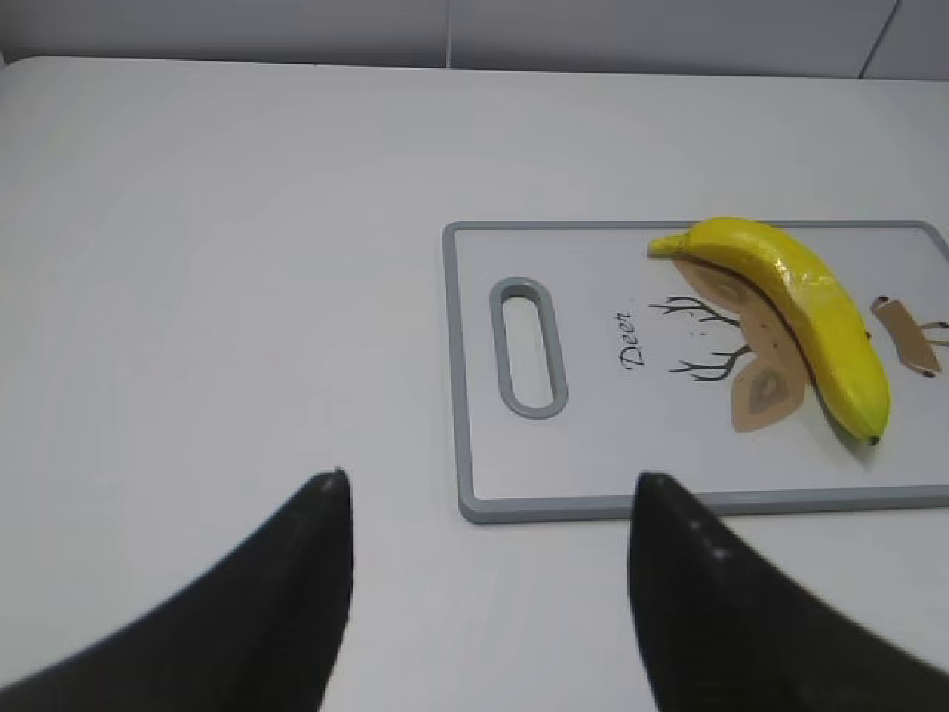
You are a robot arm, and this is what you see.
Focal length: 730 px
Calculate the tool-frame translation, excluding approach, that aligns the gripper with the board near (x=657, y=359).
0.106 m right, then 0.098 m down.
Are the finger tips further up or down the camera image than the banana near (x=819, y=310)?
Down.
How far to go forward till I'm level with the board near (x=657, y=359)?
~0.310 m.
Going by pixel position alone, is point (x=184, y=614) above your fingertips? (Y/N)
N.
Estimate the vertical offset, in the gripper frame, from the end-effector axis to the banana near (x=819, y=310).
0.068 m down.
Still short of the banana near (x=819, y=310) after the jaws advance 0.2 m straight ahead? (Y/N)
Y.
